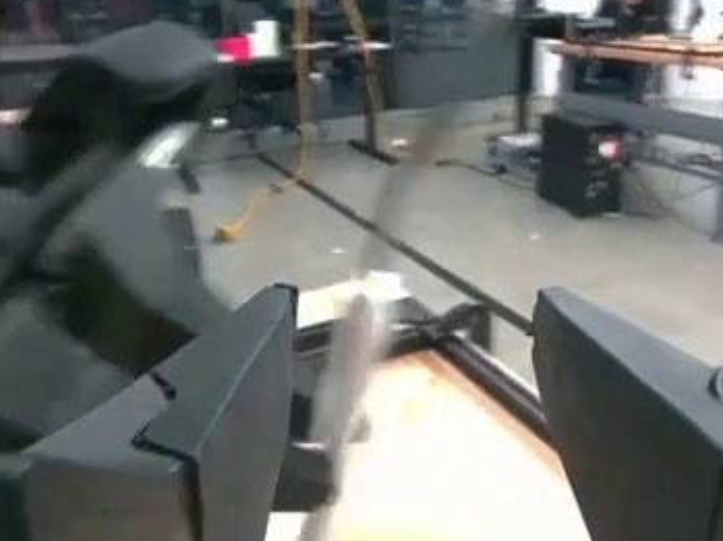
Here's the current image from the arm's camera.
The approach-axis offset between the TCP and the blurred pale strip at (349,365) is 3 centimetres.
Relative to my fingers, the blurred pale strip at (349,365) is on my left.
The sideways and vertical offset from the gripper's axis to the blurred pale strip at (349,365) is 1 centimetre to the left and 3 centimetres down.
